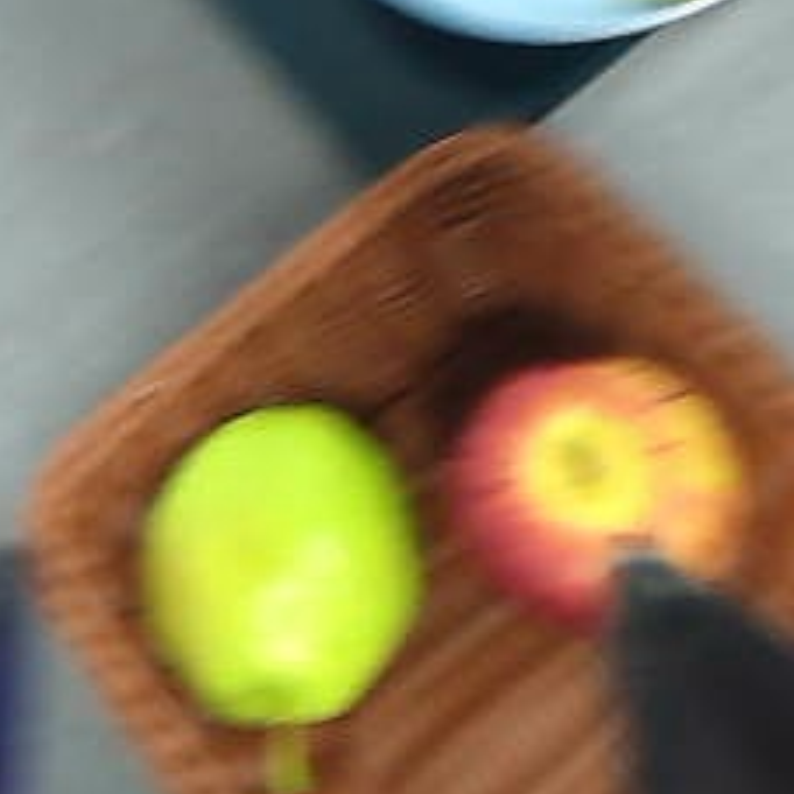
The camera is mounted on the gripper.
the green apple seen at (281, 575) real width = 77 millimetres
